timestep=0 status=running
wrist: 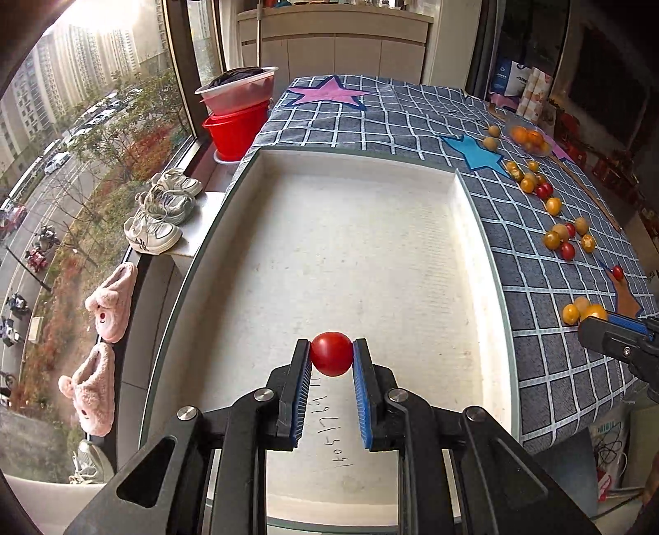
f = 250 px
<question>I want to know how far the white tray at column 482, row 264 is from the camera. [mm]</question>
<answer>176 mm</answer>
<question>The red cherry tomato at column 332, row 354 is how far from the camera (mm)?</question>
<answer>113 mm</answer>
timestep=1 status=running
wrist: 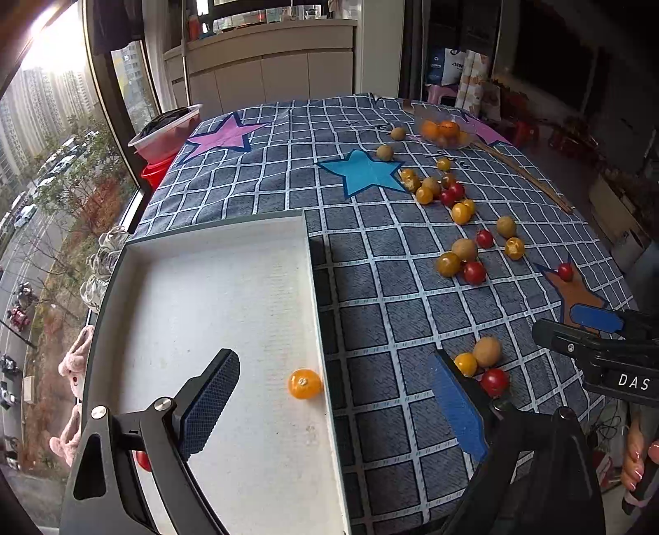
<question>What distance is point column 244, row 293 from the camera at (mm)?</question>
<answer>214 mm</answer>
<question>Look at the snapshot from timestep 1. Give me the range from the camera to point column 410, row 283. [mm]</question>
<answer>225 mm</answer>
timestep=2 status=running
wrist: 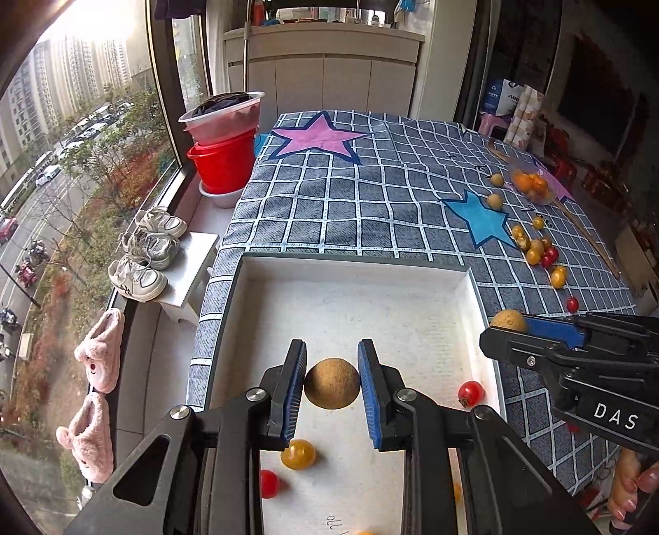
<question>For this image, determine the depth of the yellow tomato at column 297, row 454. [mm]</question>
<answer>132 mm</answer>
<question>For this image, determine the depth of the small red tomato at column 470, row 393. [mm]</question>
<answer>160 mm</answer>
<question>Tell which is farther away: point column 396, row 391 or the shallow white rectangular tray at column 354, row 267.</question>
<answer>the shallow white rectangular tray at column 354, row 267</answer>
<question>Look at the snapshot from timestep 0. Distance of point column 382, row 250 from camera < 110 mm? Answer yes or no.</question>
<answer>no</answer>
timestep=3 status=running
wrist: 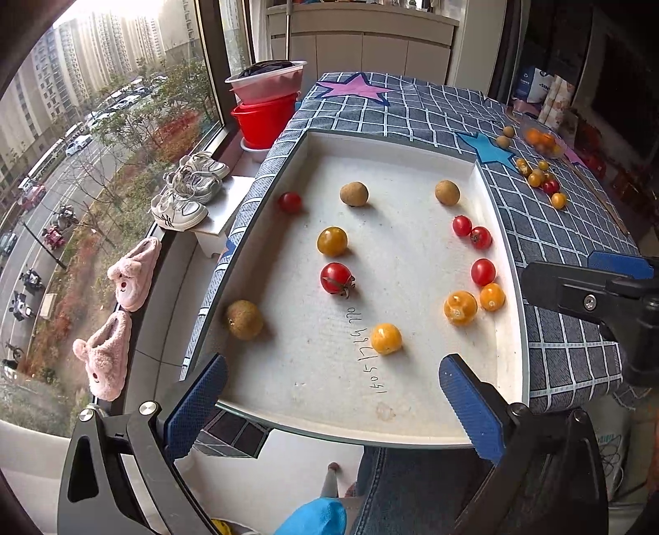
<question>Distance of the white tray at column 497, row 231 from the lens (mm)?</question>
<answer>192 mm</answer>
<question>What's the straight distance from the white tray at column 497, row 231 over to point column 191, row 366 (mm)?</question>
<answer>259 mm</answer>
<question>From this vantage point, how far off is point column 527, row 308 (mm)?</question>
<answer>182 mm</answer>
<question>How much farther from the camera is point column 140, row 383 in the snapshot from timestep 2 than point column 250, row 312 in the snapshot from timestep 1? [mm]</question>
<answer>400 mm</answer>
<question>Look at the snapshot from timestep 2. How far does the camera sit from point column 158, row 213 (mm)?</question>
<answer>705 mm</answer>
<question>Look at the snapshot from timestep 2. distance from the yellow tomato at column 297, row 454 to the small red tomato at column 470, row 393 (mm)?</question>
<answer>133 mm</answer>
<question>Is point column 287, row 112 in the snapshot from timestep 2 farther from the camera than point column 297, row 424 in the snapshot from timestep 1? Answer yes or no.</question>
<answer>yes</answer>
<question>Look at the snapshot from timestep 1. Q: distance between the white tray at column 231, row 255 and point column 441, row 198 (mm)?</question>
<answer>254 mm</answer>
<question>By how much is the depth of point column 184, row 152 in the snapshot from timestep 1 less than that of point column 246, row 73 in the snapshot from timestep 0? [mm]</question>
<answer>366 mm</answer>
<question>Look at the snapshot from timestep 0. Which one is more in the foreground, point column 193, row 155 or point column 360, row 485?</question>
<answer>point column 360, row 485</answer>
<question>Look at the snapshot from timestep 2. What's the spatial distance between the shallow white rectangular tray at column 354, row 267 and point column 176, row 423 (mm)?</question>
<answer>184 mm</answer>
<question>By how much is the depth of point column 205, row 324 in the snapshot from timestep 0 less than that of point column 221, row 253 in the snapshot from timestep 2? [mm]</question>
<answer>96 mm</answer>
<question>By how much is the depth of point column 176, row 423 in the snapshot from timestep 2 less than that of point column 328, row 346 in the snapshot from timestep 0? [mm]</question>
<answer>56 mm</answer>
